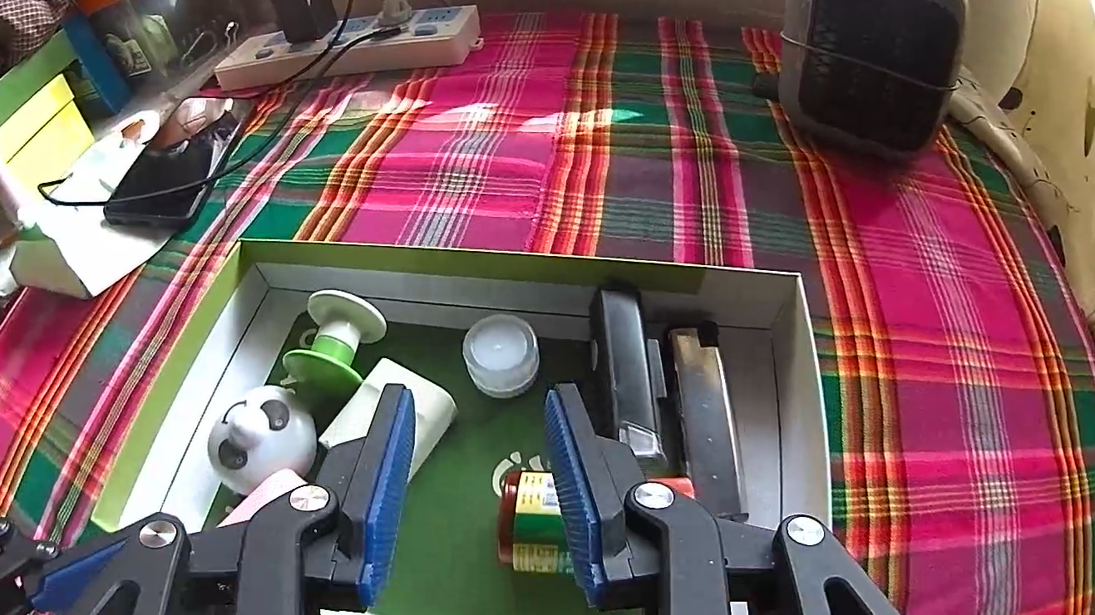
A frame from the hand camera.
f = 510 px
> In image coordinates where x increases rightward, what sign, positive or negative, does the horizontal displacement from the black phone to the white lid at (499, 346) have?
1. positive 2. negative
1
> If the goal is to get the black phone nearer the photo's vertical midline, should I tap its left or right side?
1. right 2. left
2
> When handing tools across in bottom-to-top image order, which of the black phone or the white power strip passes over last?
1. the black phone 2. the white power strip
2
